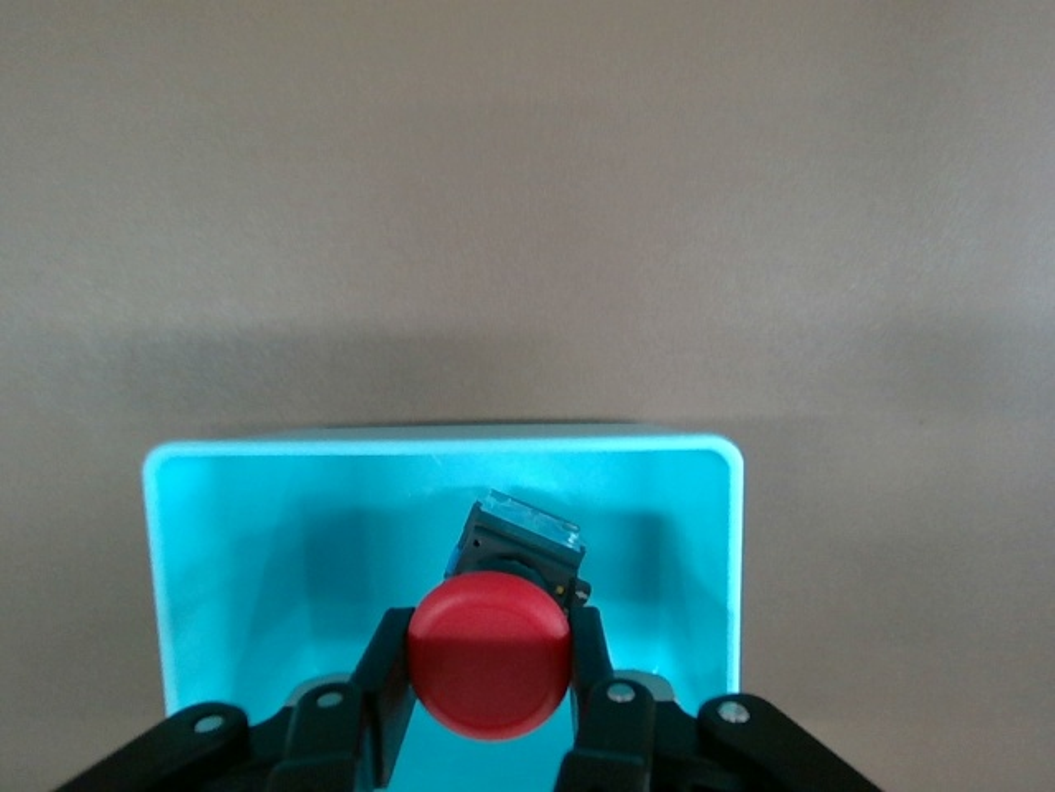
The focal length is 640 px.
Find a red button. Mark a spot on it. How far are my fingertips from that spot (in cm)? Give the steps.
Where the fingertips would meet: pixel (492, 644), depth ≈ 16.4 cm
Red button: pixel (488, 642), depth ≈ 14.5 cm
Ahead = object depth - fingertip depth = 14.5 - 16.4 = -1.9 cm
Right of the fingertips ≈ 0.0 cm
Down from the fingertips ≈ -0.8 cm
Total distance = √(ahead² + right² + down²) = √((-1.9)² + 0.0² + (-0.8)²) = 2.1 cm
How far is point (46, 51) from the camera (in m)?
0.21
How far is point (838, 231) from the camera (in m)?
0.21
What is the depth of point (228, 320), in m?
0.22
